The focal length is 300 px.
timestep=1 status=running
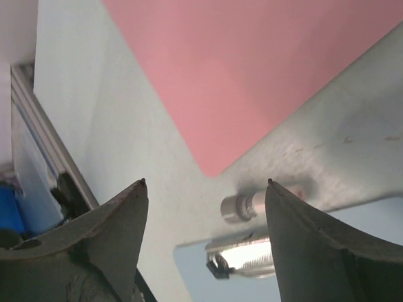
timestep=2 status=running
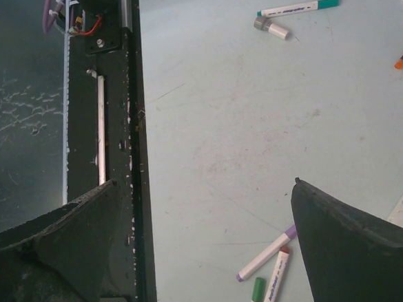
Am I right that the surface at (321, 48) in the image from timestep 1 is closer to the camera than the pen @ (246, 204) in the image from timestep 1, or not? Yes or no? Yes
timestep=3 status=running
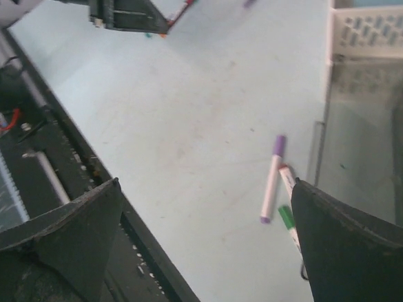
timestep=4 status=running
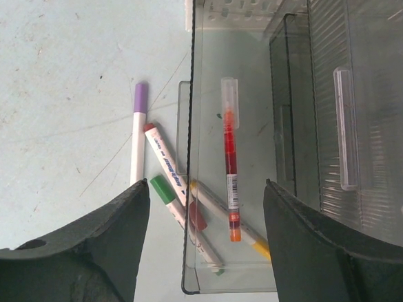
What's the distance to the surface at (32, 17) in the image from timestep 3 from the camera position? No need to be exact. Approximately 28 in
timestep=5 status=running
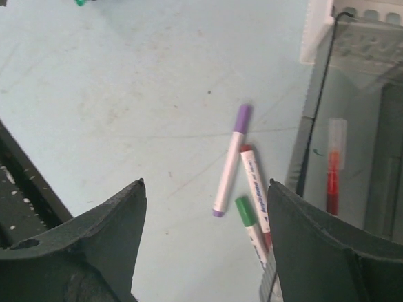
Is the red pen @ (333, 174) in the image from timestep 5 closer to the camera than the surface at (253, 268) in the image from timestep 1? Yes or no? No
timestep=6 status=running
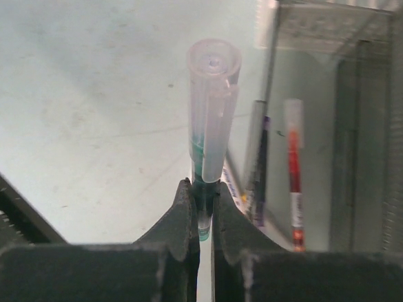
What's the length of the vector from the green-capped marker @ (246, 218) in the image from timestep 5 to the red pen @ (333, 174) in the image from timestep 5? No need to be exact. Approximately 4 in
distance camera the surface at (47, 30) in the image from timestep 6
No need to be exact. Approximately 14 in
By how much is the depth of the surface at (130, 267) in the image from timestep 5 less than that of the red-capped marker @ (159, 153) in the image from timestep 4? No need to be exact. 7 in
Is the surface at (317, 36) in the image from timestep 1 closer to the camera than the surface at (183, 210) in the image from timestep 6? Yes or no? No
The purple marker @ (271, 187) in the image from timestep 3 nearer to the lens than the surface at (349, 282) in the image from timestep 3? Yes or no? No
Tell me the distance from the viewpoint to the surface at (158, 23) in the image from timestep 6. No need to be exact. Approximately 13 in
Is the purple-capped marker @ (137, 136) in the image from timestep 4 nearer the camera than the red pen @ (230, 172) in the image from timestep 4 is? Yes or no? No
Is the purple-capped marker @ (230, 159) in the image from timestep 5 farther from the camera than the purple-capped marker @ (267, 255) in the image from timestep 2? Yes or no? No
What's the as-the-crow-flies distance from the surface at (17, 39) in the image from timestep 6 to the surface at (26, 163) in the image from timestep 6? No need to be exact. Approximately 6 in
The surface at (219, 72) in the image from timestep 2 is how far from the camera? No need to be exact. Approximately 19 in
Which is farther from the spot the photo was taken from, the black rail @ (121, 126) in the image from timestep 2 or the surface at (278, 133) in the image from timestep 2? The black rail @ (121, 126) in the image from timestep 2
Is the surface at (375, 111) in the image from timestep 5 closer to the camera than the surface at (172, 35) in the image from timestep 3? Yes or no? Yes
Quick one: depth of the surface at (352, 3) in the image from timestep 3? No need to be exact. Approximately 16 in
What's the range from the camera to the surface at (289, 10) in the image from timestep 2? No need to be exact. Approximately 18 in
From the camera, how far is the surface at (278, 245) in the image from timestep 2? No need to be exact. Approximately 16 in
